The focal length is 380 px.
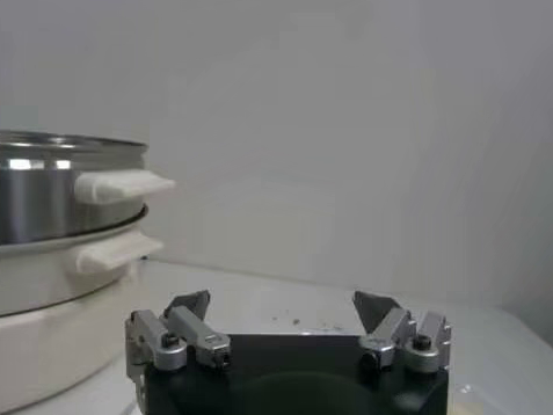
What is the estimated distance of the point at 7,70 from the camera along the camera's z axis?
2.288ft

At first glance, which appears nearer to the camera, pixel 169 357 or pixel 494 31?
pixel 169 357

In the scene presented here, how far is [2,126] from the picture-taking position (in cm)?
71.6

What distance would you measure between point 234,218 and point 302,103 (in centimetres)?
22.2

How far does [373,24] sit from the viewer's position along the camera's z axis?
1.874 feet

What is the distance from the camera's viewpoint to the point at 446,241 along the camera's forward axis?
60.7cm

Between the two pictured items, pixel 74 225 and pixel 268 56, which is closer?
pixel 74 225

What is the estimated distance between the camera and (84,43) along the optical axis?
2.177 ft

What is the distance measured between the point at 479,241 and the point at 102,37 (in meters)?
0.717

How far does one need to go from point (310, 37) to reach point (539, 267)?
19.74 inches

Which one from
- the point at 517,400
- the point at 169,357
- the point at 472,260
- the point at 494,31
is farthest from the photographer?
the point at 472,260

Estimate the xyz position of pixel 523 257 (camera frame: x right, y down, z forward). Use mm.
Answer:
(381, 78, 593)

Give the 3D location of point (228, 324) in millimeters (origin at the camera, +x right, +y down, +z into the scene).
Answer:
(-62, 151, 490)

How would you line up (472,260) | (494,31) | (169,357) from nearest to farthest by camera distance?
(169,357) → (494,31) → (472,260)

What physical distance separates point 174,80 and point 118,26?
0.140 meters

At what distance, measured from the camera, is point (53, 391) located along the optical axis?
325 millimetres

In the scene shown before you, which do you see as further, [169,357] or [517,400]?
[517,400]

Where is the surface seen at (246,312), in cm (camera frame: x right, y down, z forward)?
(-4.2, 14.6, 52.7)

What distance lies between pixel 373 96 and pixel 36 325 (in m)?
0.521

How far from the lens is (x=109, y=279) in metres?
0.358

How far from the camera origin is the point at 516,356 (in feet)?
1.602

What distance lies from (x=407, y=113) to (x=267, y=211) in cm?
27.0

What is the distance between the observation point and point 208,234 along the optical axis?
67.1 cm
